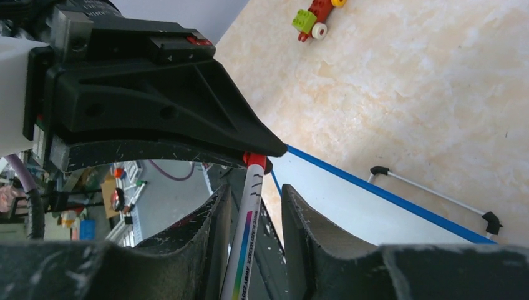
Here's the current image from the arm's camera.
How far do the arm's fingertips sit from the whiteboard marker seen at (246, 231)? (in centimeters)
2.8 cm.
